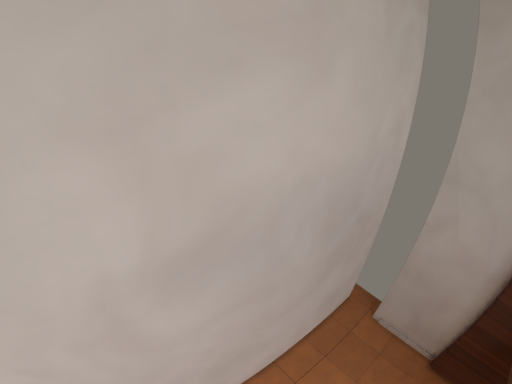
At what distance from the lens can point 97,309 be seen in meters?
0.503

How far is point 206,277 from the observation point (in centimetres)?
71.3

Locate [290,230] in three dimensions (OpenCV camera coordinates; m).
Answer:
(0.121, 0.135, 0.896)

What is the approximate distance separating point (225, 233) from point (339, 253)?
909mm

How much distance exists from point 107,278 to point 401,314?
207.7 cm

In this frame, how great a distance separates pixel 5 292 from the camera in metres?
0.325

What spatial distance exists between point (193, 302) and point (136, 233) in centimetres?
34.1

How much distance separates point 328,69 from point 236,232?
0.532 metres

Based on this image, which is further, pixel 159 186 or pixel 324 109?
pixel 324 109

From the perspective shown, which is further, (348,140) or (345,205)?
(345,205)

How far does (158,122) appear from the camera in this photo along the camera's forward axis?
435mm

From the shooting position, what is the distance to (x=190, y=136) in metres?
0.492

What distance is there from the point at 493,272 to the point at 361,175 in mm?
1112

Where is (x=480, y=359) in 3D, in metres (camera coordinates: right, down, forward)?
(1.591, 1.187, 1.055)

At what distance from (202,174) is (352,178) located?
2.383 ft

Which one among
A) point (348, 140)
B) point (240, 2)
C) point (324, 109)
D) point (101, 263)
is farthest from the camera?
point (348, 140)

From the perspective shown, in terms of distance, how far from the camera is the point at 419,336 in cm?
157.5

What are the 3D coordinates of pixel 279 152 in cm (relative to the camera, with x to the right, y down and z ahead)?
(6.3, -10.5, 68.1)

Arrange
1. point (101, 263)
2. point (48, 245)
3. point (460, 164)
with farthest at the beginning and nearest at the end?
point (460, 164)
point (101, 263)
point (48, 245)

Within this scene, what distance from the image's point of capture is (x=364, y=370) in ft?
5.019

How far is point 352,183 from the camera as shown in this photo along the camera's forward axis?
3.519 ft

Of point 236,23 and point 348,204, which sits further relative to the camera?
point 348,204

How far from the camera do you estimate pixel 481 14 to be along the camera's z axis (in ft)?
2.339
